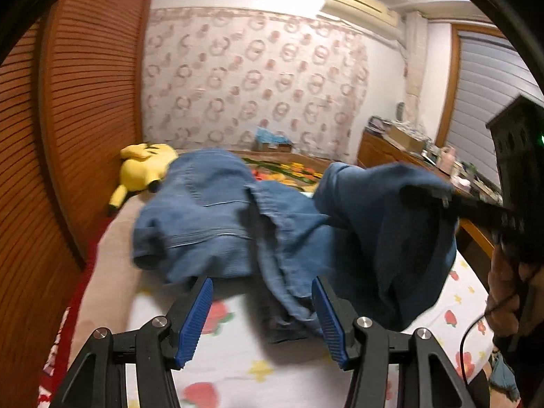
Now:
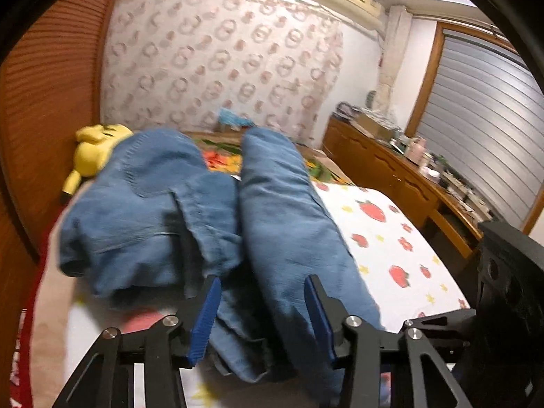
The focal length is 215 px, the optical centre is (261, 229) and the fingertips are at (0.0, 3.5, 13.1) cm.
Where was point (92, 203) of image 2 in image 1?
[162, 209]
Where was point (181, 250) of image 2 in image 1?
[250, 246]
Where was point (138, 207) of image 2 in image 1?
[203, 214]
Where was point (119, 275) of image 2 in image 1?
[192, 266]
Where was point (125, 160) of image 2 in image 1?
[185, 175]
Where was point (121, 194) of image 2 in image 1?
[186, 203]
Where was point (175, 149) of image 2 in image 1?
[228, 166]
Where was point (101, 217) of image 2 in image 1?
[174, 219]
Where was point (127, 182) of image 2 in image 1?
[189, 193]
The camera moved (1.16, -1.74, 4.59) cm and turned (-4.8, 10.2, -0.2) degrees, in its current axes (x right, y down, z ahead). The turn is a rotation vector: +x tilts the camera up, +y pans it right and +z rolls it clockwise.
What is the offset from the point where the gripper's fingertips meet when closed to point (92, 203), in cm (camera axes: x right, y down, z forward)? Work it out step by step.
Same point in image 1: (162, 209)
Lens distortion: too large to triangulate
Estimated depth ≈ 15.9 cm
Right of the camera ≈ -16.4 cm
Down from the camera ≈ -2.5 cm
Offset = (right, down, depth) - fingertips = (-16.4, -2.5, 15.9) - (0.0, 3.5, 13.1) = (-16.4, -6.0, 2.8) cm
Between the fingers? no
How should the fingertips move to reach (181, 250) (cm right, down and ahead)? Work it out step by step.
Same point in image 1: (250, 246)
Lens distortion: too large to triangulate
Estimated depth ≈ 18.5 cm
Right of the camera ≈ -7.3 cm
Down from the camera ≈ 2.0 cm
Offset = (right, down, depth) - fingertips = (-7.3, 2.0, 18.5) - (0.0, 3.5, 13.1) = (-7.3, -1.5, 5.4) cm
Between the fingers? no
